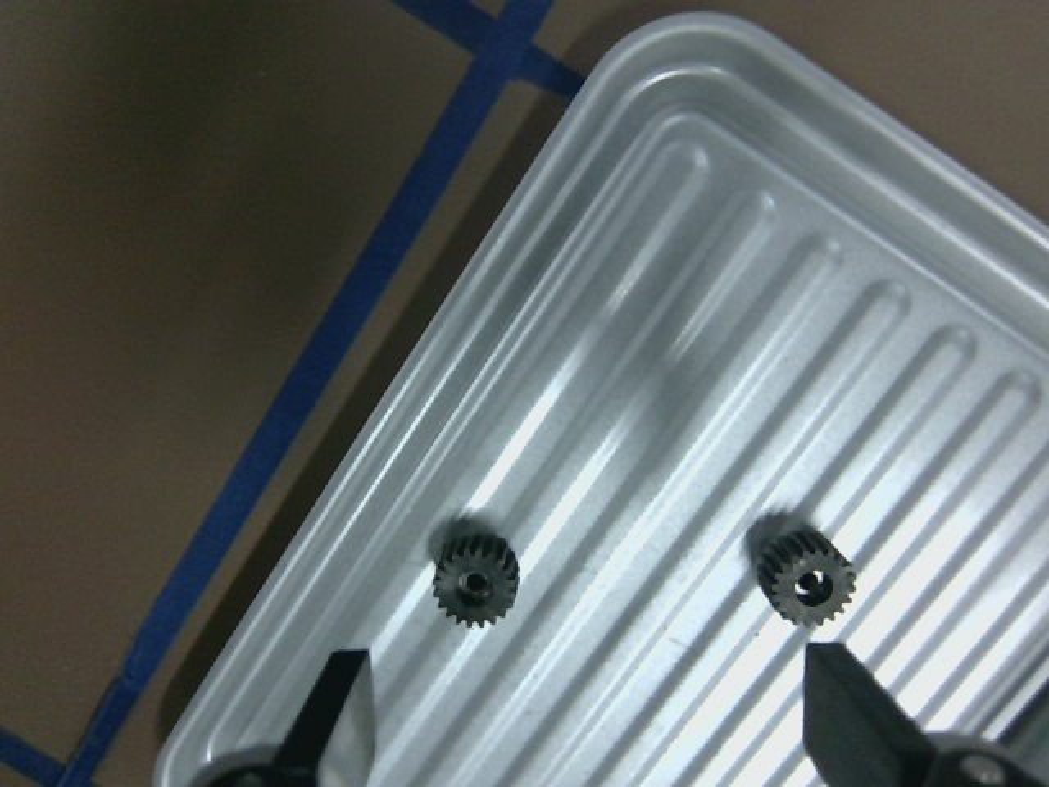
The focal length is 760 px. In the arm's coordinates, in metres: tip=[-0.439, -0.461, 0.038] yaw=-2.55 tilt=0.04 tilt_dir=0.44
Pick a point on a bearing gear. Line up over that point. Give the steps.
Bearing gear: pixel (476, 581)
Going straight down, the gripper lands at: (579, 593)
Offset right in the picture: about -0.026 m
Offset up in the picture: about 0.006 m
Picture right, in the arm's axes = (cos(yaw), sin(yaw)) = (cos(-2.55), sin(-2.55)) = (-0.830, -0.558)
Picture up, in the arm's axes = (-sin(yaw), cos(yaw)) = (0.558, -0.830)
Move = offset right * picture right + offset up * picture up = -0.026 * (-0.830, -0.558) + 0.006 * (0.558, -0.830) = (0.025, 0.010) m
Target = tip + move = (-0.439, -0.461) + (0.025, 0.010) = (-0.414, -0.451) m
Distance to move = sqrt(0.025^2 + 0.010^2) = 0.027 m
Lined up to begin with (within 0.02 m)? 0.027 >= 0.02, so no
